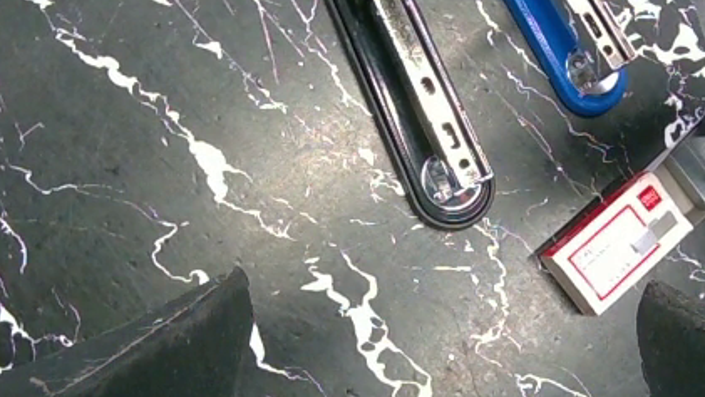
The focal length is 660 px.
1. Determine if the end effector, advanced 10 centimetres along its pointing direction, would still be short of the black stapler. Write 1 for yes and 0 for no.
1
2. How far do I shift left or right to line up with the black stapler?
2.7 centimetres to the left
